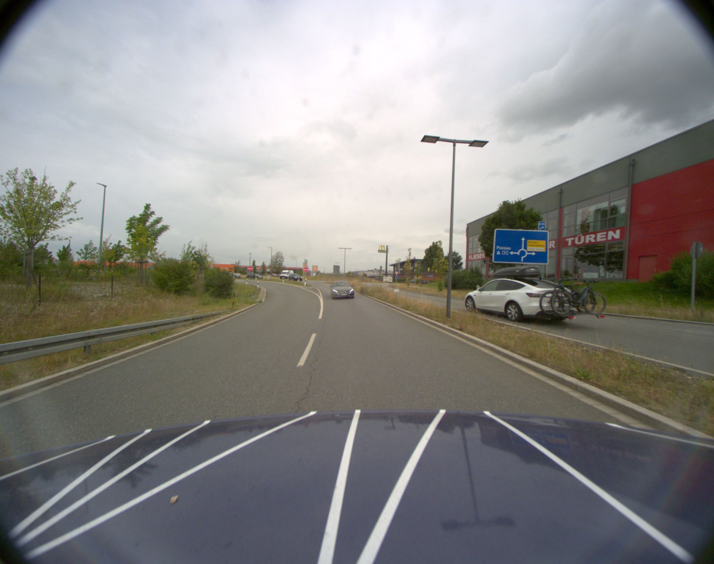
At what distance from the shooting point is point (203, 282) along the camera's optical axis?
75.8 feet

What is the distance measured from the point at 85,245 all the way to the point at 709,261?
7325 cm

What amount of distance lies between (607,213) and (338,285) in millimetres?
27445

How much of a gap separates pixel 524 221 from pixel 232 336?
28.8 metres

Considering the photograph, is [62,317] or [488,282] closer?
[62,317]

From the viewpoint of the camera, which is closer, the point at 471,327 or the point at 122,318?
the point at 471,327

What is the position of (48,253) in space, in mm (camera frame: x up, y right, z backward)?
(1992, -19606, -15867)

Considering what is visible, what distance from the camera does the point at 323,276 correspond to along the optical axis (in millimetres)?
65611

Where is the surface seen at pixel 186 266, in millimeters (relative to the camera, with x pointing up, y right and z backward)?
(1246, -11749, -17187)

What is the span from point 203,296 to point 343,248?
30.9 meters

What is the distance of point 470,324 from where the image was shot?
8.85m

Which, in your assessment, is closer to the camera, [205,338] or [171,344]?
[171,344]

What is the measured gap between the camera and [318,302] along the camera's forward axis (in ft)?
61.6

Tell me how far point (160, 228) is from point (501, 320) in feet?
84.1

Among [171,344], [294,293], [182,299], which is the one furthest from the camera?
[294,293]

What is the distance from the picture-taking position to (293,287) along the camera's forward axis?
37.4 meters

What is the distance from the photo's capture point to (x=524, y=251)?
17.1m

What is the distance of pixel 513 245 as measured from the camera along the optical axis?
676 inches

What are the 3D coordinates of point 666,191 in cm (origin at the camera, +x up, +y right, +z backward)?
(698, 2318, -1886)

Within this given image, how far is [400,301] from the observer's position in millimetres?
15876

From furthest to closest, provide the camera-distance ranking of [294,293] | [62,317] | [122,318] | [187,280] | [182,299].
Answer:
1. [294,293]
2. [187,280]
3. [182,299]
4. [122,318]
5. [62,317]

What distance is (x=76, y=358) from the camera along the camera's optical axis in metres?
5.64

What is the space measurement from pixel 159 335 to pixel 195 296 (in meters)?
12.5
